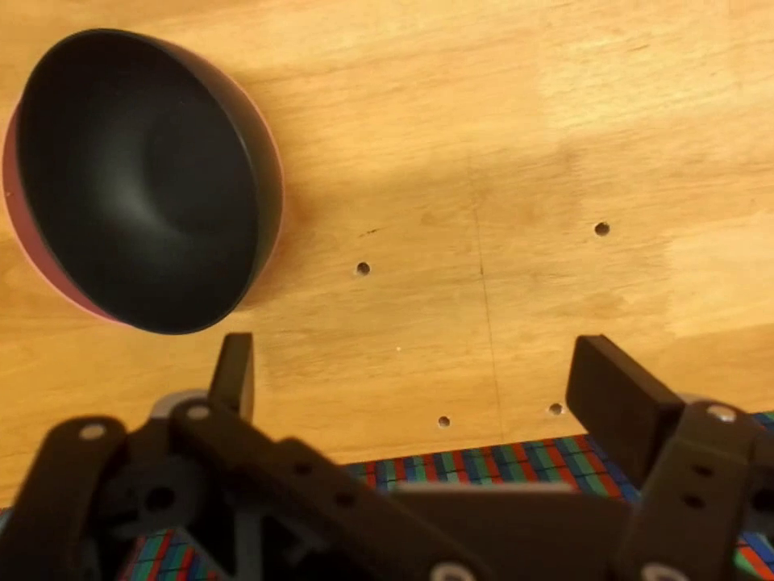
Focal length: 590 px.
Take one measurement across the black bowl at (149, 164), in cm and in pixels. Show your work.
Physical size ≈ 16.3 cm
Opposite edges: (97, 312), (189, 52)
Size in the image = sqrt((189 - 97)^2 + (312 - 52)^2) = 276 px
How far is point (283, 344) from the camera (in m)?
0.437
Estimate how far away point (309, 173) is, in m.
0.399
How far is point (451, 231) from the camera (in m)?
0.401
